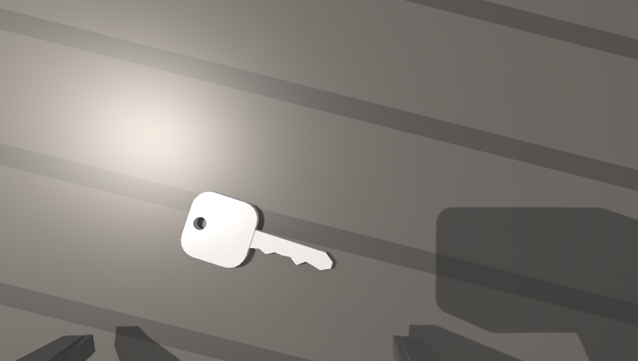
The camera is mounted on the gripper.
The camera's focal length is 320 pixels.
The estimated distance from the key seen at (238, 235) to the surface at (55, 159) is 63 millimetres.
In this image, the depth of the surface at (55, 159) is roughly 102 millimetres.
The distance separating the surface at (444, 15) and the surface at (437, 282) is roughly 86 millimetres.
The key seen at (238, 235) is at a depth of 99 millimetres.
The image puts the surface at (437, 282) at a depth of 102 millimetres.
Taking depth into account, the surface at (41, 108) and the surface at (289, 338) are 107 millimetres apart.
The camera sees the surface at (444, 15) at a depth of 105 millimetres.
